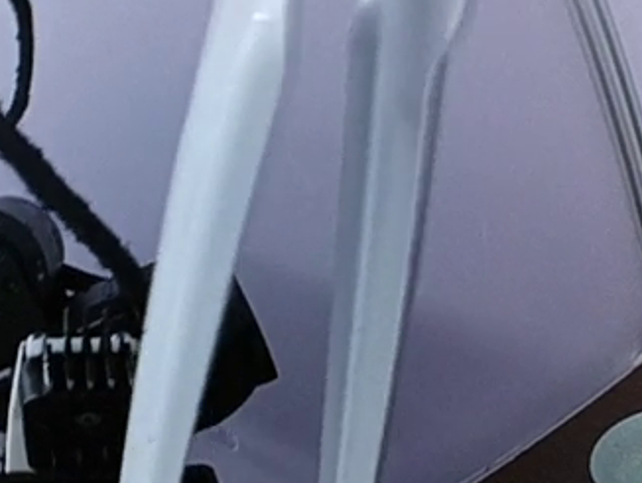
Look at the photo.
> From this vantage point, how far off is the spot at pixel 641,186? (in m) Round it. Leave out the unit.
0.68
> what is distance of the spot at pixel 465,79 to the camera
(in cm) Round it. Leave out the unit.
61
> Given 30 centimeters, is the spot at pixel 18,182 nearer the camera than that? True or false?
False
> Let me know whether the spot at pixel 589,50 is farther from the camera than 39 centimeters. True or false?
True
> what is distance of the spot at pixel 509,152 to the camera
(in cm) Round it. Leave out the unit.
63
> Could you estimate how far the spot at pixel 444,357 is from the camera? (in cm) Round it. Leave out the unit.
63
